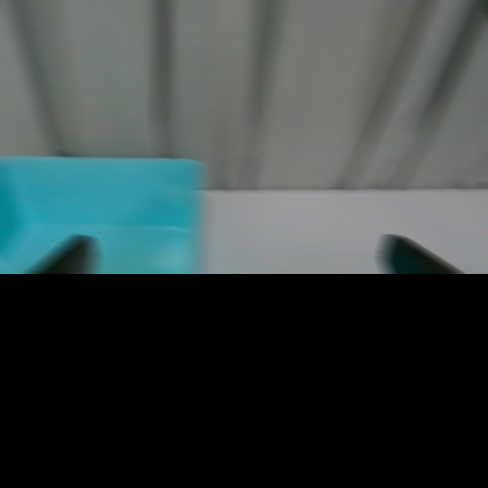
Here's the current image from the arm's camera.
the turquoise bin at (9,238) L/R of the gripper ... left
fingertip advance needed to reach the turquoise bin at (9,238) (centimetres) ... 26.1
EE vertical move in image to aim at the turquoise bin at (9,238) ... down
